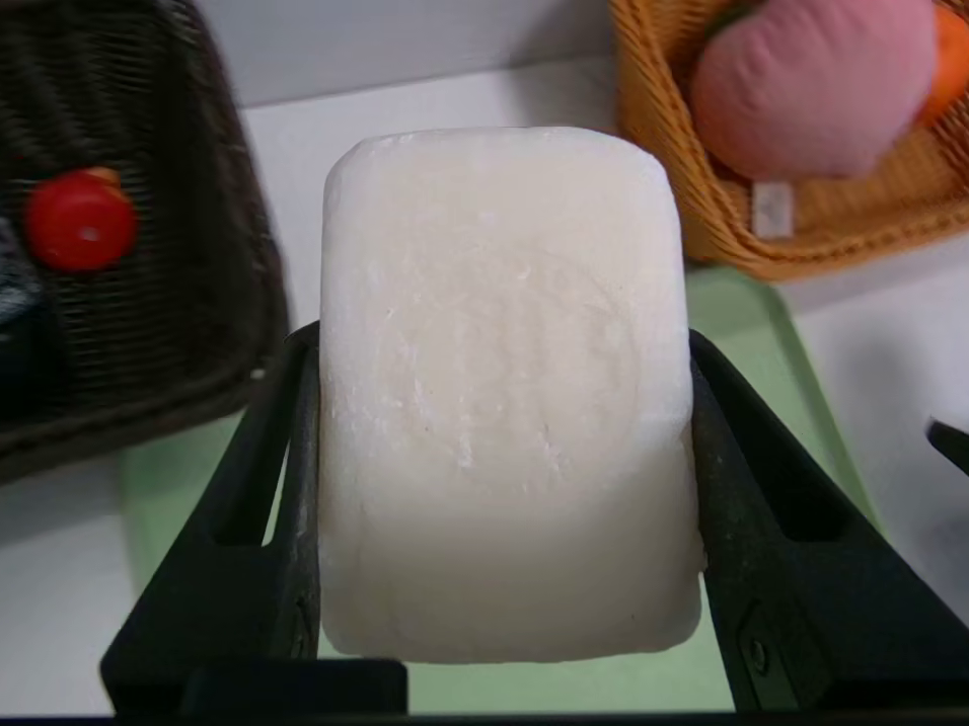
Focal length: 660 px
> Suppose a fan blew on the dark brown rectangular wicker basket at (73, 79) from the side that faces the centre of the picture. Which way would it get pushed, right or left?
left
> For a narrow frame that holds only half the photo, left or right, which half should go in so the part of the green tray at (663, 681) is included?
right
